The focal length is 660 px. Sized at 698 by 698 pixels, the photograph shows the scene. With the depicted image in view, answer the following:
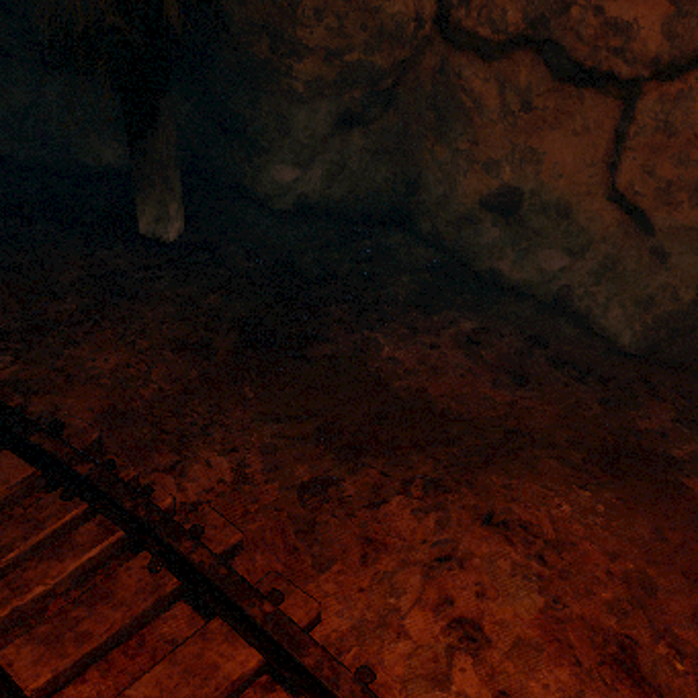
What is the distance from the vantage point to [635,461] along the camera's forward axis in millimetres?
2945

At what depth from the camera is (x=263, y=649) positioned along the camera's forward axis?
204 cm

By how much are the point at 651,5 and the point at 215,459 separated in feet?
10.3

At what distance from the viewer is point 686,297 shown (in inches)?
146

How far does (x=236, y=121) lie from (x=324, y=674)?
12.8ft

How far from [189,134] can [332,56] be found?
53.9 inches

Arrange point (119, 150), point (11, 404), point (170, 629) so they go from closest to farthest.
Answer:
point (170, 629)
point (11, 404)
point (119, 150)

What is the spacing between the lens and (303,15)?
163 inches

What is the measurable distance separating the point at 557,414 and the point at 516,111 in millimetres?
1858

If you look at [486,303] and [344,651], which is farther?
[486,303]

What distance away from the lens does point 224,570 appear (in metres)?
2.19

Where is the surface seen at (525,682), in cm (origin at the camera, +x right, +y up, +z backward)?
(58, -109, -200)

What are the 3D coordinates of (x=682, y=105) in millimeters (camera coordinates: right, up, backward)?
(1766, 1254, -3585)

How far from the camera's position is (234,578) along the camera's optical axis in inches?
85.3

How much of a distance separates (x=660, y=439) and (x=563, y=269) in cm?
140

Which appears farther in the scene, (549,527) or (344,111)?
(344,111)

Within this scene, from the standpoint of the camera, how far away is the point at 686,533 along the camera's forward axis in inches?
101

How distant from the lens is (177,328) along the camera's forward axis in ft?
11.8

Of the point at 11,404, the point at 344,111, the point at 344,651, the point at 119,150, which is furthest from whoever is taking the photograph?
the point at 119,150

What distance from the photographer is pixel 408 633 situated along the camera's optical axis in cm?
216

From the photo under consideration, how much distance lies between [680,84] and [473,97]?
1.14 meters

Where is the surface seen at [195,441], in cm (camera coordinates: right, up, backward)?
(-71, -45, -304)

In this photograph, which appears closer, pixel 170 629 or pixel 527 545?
pixel 170 629
